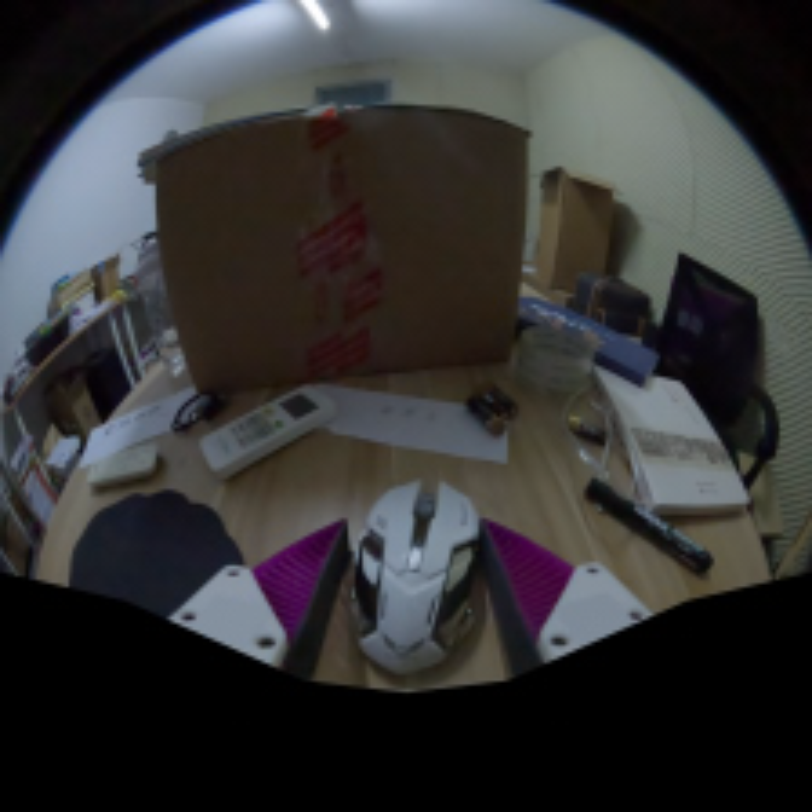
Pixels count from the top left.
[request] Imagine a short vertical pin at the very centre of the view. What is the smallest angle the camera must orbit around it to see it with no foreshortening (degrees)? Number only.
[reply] 36
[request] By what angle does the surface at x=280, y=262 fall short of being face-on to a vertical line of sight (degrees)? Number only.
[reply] 90
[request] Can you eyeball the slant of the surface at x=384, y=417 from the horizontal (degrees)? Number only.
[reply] 1
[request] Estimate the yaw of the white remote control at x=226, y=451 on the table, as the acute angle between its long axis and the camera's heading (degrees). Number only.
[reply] 46
